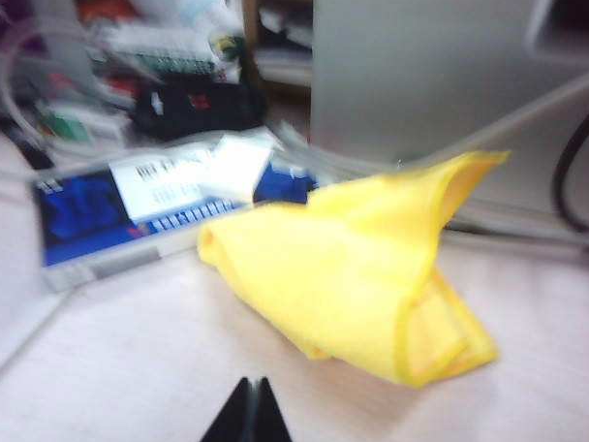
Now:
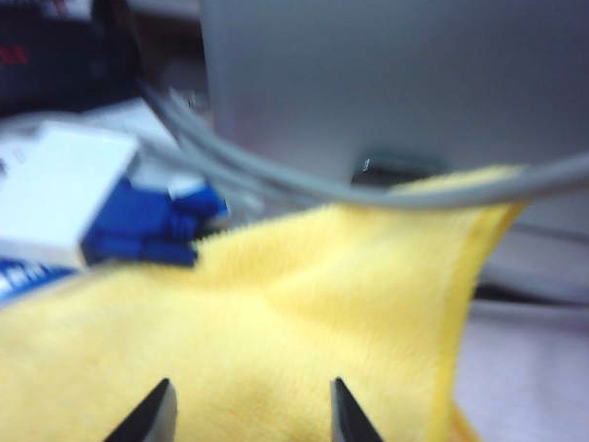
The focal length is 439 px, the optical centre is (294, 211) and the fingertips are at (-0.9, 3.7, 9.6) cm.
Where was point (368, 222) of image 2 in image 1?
[394, 182]
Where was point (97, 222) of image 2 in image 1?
[262, 179]
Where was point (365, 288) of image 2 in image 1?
[391, 211]
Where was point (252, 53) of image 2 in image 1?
[337, 101]
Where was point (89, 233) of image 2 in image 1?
[259, 184]
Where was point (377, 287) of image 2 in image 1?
[396, 210]
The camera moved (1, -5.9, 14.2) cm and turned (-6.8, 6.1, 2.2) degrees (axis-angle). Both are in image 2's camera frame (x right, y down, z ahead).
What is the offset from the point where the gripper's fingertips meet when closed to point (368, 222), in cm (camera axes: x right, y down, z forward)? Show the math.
Match in image 1: (394, 182)
Lens distortion: small
Without the rotation = (394, 182) rotated by (6.8, -6.1, -2.2) degrees = (345, 127)
Parallax in y = 127 − 222 = -95 px
Pixels from centre = 127 − 211 = -84 px
Depth = (focal length × move down − pixels from centre × move ahead) / parallax = (439 × (-5.9) − (-84) × 14.2) / (-95) = (-2590.1 − (-1192.8)) / (-95) = -1397.3 / (-95) = 14.7 cm
Right of the camera = (x − centre x) × depth / focal length = (368 − 294) × 14.7 / 439 = 2.5 cm
Down from the camera = (y − centre y) × depth / focal length = (222 − 211) × 14.7 / 439 = 0.4 cm
From the fingertips = (right, down, depth) − fingertips = (2.5, 0.4, 14.7) − (-0.9, 3.7, 9.6) = (3.4, -3.3, 5.1) cm
Would the fingertips close on that exact spot? no
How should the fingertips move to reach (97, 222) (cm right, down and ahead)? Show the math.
Match in image 1: (262, 179)
Lens distortion: small
Without the rotation = (262, 179) rotated by (6.8, -6.1, -2.2) degrees = (211, 127)
Parallax in x = 211 − 97 = 114 px
Pixels from centre = 211 − 294 = -83 px
Depth = (focal length × move right − pixels from centre × move ahead) / parallax = (439 × 1 − (-83) × 14.2) / 114 = (439 − (-1178.6)) / 114 = 1617.6 / 114 = 14.2 cm
Right of the camera = (x − centre x) × depth / focal length = (97 − 294) × 14.2 / 439 = -6.4 cm
Down from the camera = (y − centre y) × depth / focal length = (222 − 211) × 14.2 / 439 = 0.4 cm
From the fingertips = (right, down, depth) − fingertips = (-6.4, 0.4, 14.2) − (-0.9, 3.7, 9.6) = (-5.5, -3.3, 4.6) cm
Would the fingertips close on that exact spot? no
